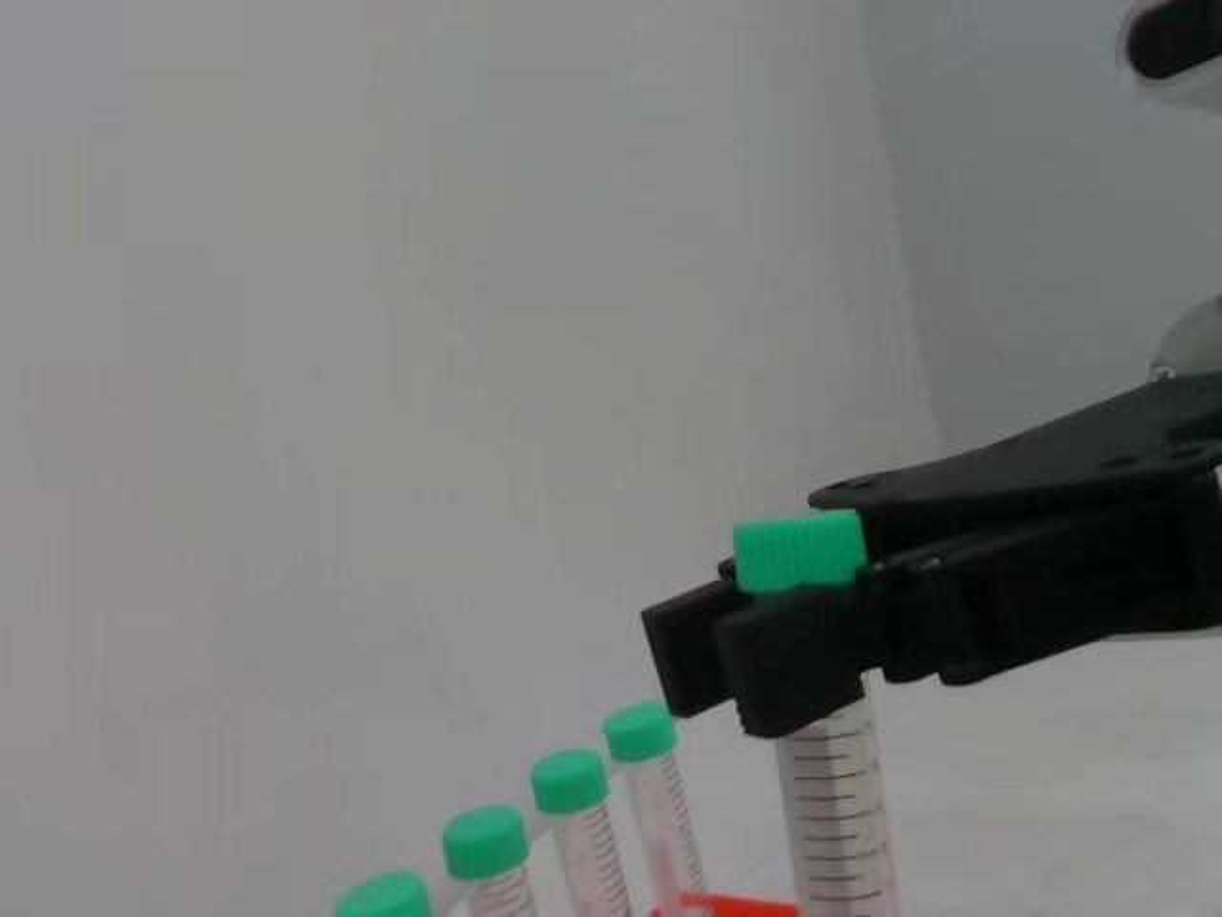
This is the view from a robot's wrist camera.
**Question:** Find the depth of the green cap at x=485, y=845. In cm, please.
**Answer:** Around 30.1 centimetres

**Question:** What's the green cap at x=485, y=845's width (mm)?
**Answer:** Around 21 millimetres

